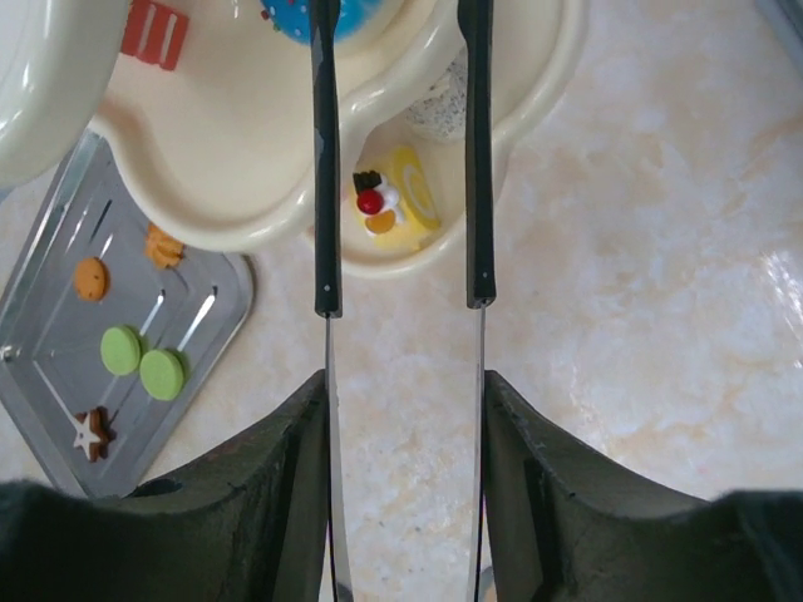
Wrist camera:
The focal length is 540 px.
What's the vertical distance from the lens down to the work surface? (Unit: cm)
About 32.1 cm
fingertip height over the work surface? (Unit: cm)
About 19.1 cm
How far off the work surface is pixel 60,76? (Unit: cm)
About 24.1 cm
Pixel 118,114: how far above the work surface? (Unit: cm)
About 14.3 cm
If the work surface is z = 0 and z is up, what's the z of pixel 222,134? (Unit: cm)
About 13.2 cm
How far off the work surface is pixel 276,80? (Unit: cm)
About 13.2 cm
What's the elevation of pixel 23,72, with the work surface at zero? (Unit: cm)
About 24.6 cm
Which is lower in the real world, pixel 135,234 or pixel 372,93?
Pixel 135,234
